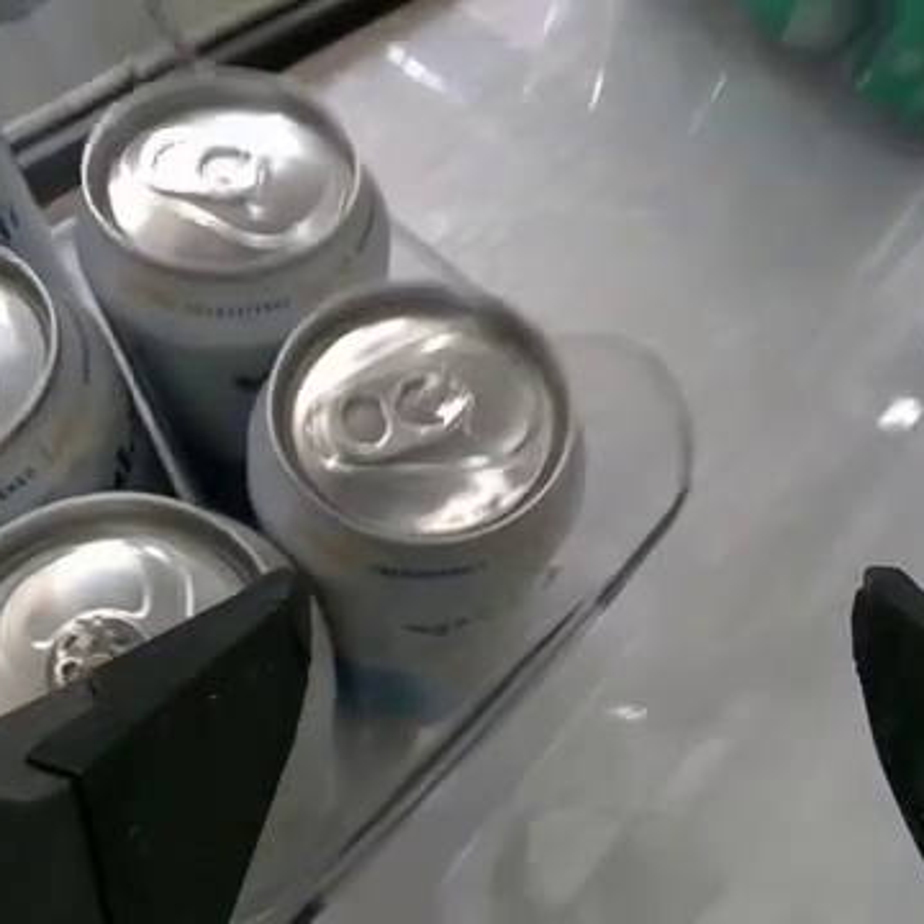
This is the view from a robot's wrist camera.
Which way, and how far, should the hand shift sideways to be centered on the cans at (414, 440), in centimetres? About 2.7 cm left.
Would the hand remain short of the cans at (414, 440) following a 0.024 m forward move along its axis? yes
